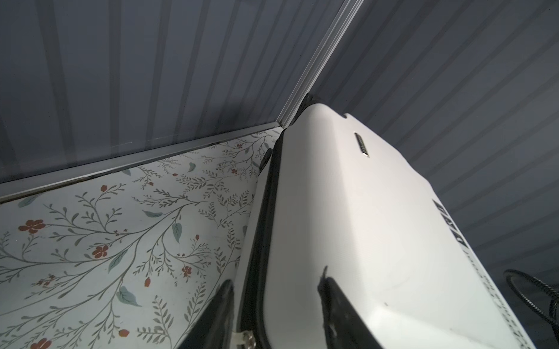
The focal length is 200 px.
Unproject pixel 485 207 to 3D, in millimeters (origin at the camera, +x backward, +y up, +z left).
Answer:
(-528, -80, -541)

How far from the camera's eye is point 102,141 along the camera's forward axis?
12.70 inches

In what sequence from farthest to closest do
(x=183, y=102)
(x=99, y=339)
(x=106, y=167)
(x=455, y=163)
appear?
(x=455, y=163) > (x=183, y=102) > (x=106, y=167) > (x=99, y=339)

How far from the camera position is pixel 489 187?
20.17 inches

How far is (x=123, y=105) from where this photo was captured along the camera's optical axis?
0.307m

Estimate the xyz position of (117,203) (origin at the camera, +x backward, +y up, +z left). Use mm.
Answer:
(-296, -40, 242)

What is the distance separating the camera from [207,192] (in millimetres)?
389

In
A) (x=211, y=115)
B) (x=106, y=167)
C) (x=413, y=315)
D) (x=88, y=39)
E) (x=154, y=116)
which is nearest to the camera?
(x=413, y=315)

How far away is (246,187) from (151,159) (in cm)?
19.0

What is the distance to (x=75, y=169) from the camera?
0.307 meters

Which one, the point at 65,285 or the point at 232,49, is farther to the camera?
the point at 232,49

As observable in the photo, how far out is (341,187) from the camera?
0.562ft

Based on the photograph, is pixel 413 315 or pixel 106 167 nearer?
pixel 413 315

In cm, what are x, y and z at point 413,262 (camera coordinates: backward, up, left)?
(-15.6, -6.4, -10.5)

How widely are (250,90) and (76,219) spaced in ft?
1.352

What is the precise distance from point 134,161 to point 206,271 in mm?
228

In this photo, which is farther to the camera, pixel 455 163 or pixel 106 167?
pixel 455 163

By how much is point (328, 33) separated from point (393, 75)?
0.718 feet

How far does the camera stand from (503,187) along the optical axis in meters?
0.497

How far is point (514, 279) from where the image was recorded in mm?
539

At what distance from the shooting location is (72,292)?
0.218 metres

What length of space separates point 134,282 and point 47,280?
0.080m

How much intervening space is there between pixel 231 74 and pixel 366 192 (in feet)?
1.229
